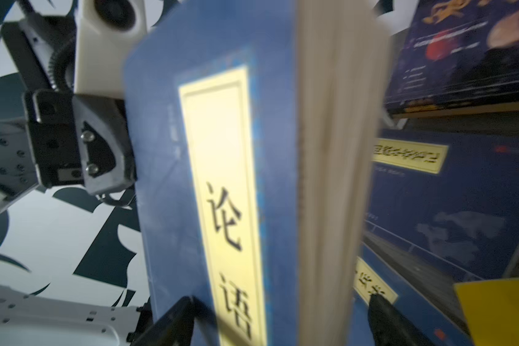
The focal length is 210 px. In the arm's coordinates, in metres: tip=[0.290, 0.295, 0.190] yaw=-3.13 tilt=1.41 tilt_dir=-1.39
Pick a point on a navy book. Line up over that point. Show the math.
Navy book: at (461, 194)
Going straight down, the gripper lands at: (279, 304)
Gap right in the picture ≈ 0.096 m
Gap up in the picture ≈ 0.110 m
Picture right, in the arm's axes = (cos(yaw), sin(yaw)) = (cos(-3.13), sin(-3.13)) = (-1.000, -0.012)
Picture up, in the arm's axes = (-sin(yaw), cos(yaw)) = (0.012, -1.000)
Move = gap right × picture right + gap up × picture up = 0.096 × (-1.000, -0.012) + 0.110 × (0.012, -1.000) = (-0.095, -0.111) m
New position = tip + move = (0.290, 0.295) + (-0.095, -0.111) = (0.195, 0.184) m
Length of the move = √((-0.095)² + (-0.111)²) = 0.146 m
Lined up to begin with (within 0.02 m)? 0.146 ≥ 0.02, so no
